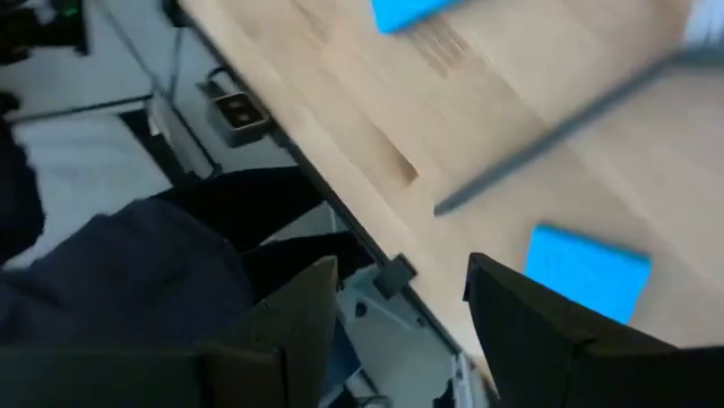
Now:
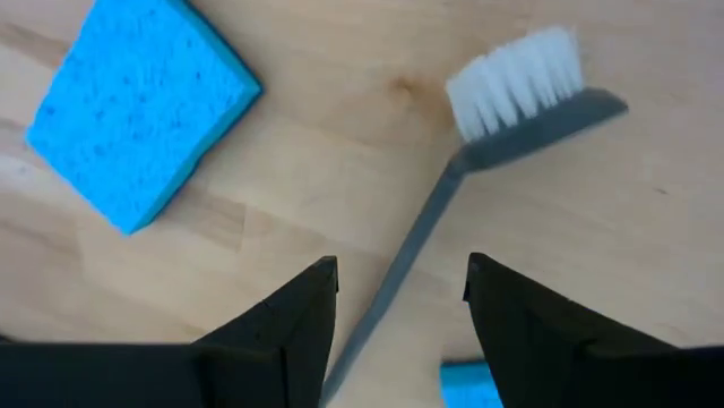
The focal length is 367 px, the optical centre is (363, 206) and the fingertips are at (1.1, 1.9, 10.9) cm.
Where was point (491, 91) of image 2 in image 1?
out of view
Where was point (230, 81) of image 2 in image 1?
out of view
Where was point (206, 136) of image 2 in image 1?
out of view
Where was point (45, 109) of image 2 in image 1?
out of view
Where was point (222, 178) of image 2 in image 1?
[462, 20]
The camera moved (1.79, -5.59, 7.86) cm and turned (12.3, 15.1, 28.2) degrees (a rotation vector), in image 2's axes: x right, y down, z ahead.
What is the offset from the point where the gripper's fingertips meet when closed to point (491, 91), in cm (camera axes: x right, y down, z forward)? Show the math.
Match in image 1: out of view, so can't triangulate
Depth by eye ≈ 10.0 cm
Right of the camera = (x − centre x) × depth / focal length = (491 − 363) × 10.0 / 367 = 3.5 cm
Down from the camera = (y − centre y) × depth / focal length = (91 − 206) × 10.0 / 367 = -3.1 cm
Offset = (right, down, depth) − fingertips = (3.5, -3.1, 10.0) − (1.1, 1.9, 10.9) = (2.4, -5.0, -0.9) cm
Would the fingertips close on that exact spot? no
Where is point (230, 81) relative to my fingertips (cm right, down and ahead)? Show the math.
Match in image 1: out of view, so can't triangulate
Depth by eye ≈ 13.4 cm
Right of the camera = (x − centre x) × depth / focal length = (230 − 363) × 13.4 / 367 = -4.9 cm
Down from the camera = (y − centre y) × depth / focal length = (81 − 206) × 13.4 / 367 = -4.6 cm
Offset = (right, down, depth) − fingertips = (-4.9, -4.6, 13.4) − (1.1, 1.9, 10.9) = (-6.0, -6.5, 2.5) cm
Would the fingertips close on that exact spot? no
